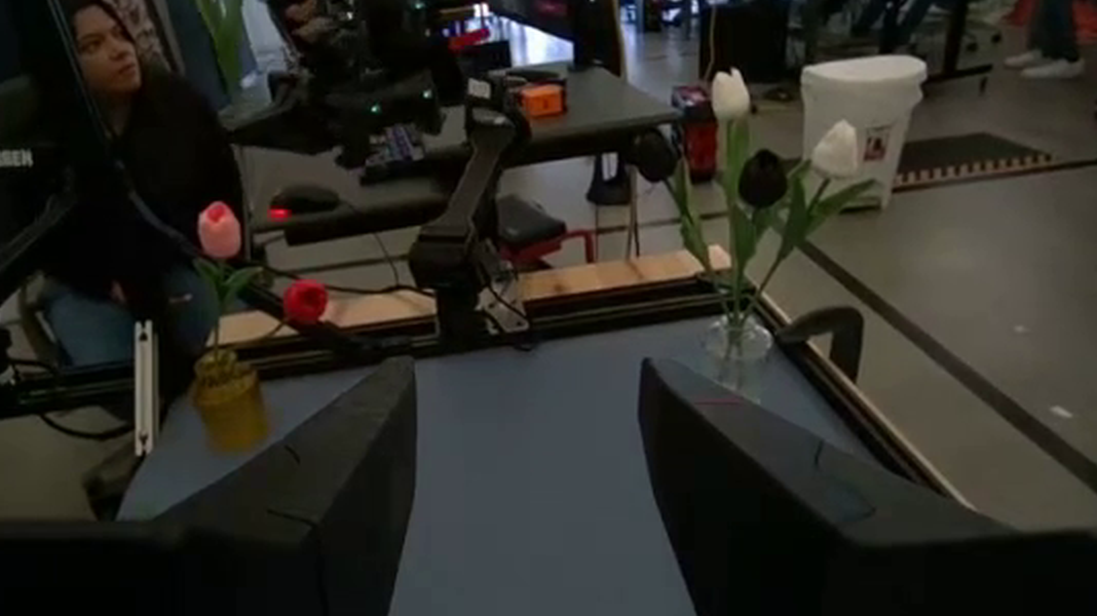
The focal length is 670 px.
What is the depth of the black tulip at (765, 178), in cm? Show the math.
True span ≈ 3.5 cm
Opposite edges: (745, 199), (781, 163)
Span in the image = √((781 − 745)² + (199 − 163)²) = 51 px
Depth = focal length × true span / span in the image = 670 × 3.5 / 51 = 46.0 cm
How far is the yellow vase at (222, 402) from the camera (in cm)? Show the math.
True span ≈ 6.5 cm
Opposite edges: (199, 412), (260, 388)
Span in the image = √((260 − 199)² + (412 − 388)²) = 66 px
Depth = focal length × true span / span in the image = 670 × 6.5 / 66 = 66.0 cm
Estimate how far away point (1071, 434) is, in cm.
167.1
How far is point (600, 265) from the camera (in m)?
0.989
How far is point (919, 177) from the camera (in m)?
3.102
